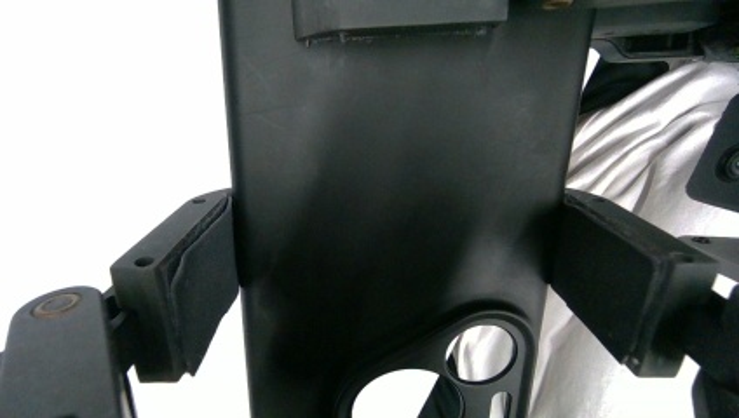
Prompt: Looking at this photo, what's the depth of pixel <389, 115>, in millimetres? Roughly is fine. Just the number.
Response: 81

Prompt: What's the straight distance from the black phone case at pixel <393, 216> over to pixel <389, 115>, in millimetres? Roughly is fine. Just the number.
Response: 22

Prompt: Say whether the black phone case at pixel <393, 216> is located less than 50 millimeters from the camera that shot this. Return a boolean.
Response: False

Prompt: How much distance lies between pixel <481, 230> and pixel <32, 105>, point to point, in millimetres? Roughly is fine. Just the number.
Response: 163

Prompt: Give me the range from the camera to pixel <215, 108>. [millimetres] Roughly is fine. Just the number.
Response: 155

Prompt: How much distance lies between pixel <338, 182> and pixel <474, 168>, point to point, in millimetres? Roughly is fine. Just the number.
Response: 30

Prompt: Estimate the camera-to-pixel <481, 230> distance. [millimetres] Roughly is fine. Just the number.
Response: 88

